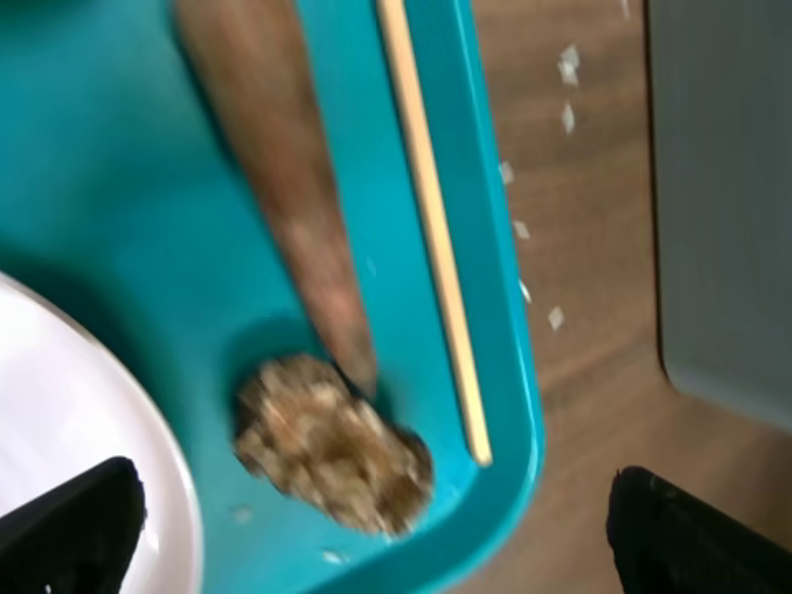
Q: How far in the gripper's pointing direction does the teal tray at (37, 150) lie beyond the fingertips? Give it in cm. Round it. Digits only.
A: 6
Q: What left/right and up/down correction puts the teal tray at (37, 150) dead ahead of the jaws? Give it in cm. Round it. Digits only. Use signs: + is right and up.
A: (-8, 5)
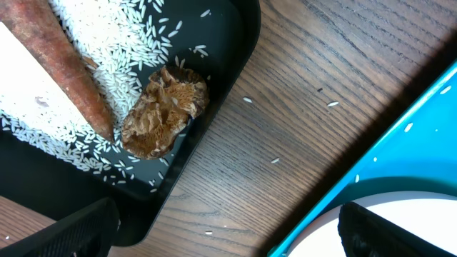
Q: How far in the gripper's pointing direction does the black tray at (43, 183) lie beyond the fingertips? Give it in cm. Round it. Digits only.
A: 7
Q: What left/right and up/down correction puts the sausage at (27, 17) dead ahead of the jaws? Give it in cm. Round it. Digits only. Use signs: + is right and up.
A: (-11, 7)
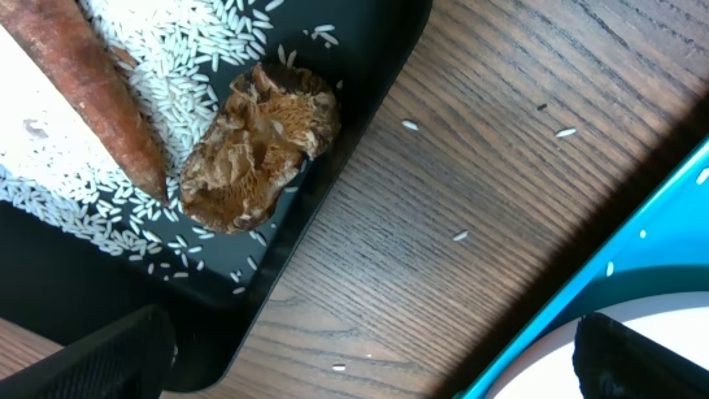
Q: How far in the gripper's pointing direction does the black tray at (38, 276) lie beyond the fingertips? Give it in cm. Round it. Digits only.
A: 7
